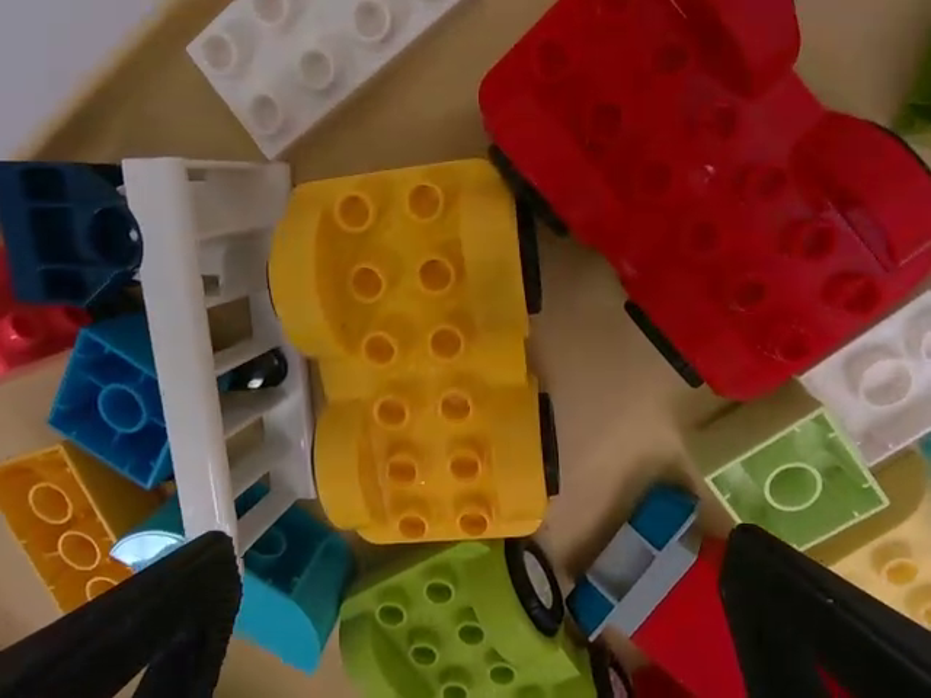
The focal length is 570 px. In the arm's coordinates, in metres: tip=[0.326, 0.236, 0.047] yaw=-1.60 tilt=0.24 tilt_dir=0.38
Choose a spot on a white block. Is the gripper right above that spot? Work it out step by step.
White block: at (320, 58)
Going straight down, the gripper lands at: (498, 454)
Gap right in the image ~ -0.044 m
Gap up in the image ~ 0.095 m
Image right, in the arm's axes = (cos(yaw), sin(yaw)) = (cos(-1.60), sin(-1.60)) = (-0.029, -1.000)
Image up, in the arm's axes = (-sin(yaw), cos(yaw)) = (1.000, -0.029)
Move = gap right * image right + gap up * image up = -0.044 * (-0.029, -1.000) + 0.095 * (1.000, -0.029) = (0.096, 0.041) m
New position = tip + move = (0.326, 0.236) + (0.096, 0.041) = (0.422, 0.277) m
Length of the move = sqrt(0.096**2 + 0.041**2) = 0.104 m
Lined up (within 0.02 m)? 0.104 >= 0.02, so no
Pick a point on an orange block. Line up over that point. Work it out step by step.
Orange block: at (73, 524)
Going straight down, the gripper lands at: (498, 454)
Gap right in the image ~ -0.125 m
Gap up in the image ~ -0.030 m
Image right, in the arm's axes = (cos(yaw), sin(yaw)) = (cos(-1.60), sin(-1.60)) = (-0.029, -1.000)
Image up, in the arm's axes = (-sin(yaw), cos(yaw)) = (1.000, -0.029)
Move = gap right * image right + gap up * image up = -0.125 * (-0.029, -1.000) + (-0.030) * (1.000, -0.029) = (-0.026, 0.126) m
New position = tip + move = (0.326, 0.236) + (-0.026, 0.126) = (0.300, 0.362) m
Length of the move = sqrt((-0.026)**2 + 0.126**2) = 0.129 m
Lined up before the move (within 0.02 m)? 0.129 >= 0.02, so no
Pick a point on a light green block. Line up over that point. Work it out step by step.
Light green block: at (796, 487)
Going straight down, the gripper lands at: (498, 454)
Gap right in the image ~ 0.072 m
Gap up in the image ~ -0.008 m
Image right, in the arm's axes = (cos(yaw), sin(yaw)) = (cos(-1.60), sin(-1.60)) = (-0.029, -1.000)
Image up, in the arm's axes = (-sin(yaw), cos(yaw)) = (1.000, -0.029)
Move = gap right * image right + gap up * image up = 0.072 * (-0.029, -1.000) + (-0.008) * (1.000, -0.029) = (-0.010, -0.072) m
New position = tip + move = (0.326, 0.236) + (-0.010, -0.072) = (0.316, 0.164) m
Length of the move = sqrt((-0.010)**2 + (-0.072)**2) = 0.073 m
Lined up before the move (within 0.02 m)? 0.073 >= 0.02, so no
